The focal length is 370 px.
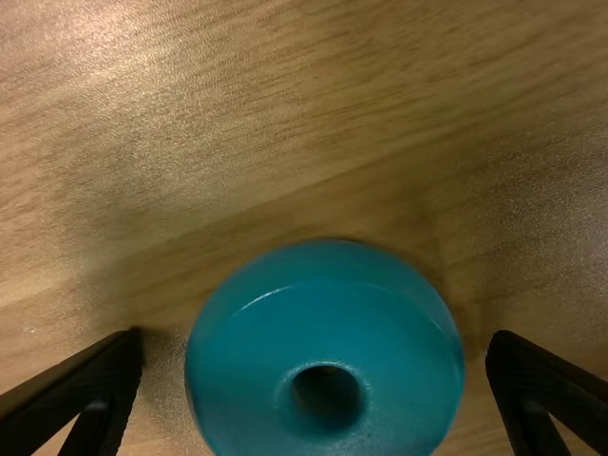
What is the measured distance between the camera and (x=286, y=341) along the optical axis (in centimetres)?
7.2

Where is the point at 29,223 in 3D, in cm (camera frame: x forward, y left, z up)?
(8.5, 6.4, 0.1)

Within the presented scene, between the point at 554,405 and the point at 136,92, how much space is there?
9.8 cm

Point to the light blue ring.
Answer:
(246, 348)

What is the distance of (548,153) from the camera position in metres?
0.085

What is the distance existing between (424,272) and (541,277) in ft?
0.101

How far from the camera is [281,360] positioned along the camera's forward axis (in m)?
0.073

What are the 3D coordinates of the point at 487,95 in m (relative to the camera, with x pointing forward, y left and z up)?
(0.081, -0.040, 0.029)

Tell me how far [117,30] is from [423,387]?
96mm

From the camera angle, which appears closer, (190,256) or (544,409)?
(544,409)

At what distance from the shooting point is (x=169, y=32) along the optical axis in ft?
0.247

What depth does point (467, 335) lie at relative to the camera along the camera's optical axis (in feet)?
0.320

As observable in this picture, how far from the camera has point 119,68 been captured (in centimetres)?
7.7

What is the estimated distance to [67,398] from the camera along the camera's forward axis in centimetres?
6.3

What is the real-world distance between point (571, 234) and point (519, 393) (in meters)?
0.044

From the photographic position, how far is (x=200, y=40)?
2.98 inches
